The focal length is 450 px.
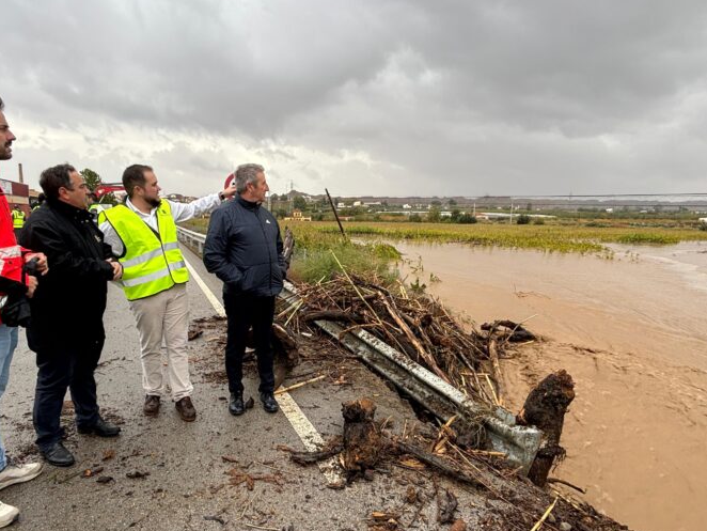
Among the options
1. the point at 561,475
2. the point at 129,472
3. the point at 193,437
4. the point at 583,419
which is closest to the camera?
the point at 129,472

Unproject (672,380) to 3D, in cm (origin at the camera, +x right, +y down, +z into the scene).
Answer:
(420, 157, 646)

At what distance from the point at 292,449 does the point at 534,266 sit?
16.7 metres

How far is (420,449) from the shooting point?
10.4 ft

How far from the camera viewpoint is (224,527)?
2.35 m

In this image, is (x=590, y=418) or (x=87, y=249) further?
(x=590, y=418)

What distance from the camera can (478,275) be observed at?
15.6 metres

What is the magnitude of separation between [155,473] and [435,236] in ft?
99.8

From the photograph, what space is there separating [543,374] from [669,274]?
1408cm

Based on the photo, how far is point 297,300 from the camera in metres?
6.32

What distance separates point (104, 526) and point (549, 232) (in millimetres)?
40934

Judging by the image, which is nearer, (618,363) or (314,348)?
(314,348)

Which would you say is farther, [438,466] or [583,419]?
[583,419]

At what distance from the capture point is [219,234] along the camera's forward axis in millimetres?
3681

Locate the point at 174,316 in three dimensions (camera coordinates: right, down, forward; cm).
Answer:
(-157, 46, 372)

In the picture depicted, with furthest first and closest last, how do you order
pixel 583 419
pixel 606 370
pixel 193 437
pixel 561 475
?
pixel 606 370 > pixel 583 419 > pixel 561 475 > pixel 193 437

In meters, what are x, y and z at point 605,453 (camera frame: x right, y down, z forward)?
(2.38, 1.83, 4.55)

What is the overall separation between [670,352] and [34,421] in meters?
8.86

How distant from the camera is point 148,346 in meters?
3.74

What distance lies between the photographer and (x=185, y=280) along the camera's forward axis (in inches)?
150

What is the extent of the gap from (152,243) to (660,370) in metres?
7.06

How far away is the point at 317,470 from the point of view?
9.75 ft

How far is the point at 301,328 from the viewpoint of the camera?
19.8 feet
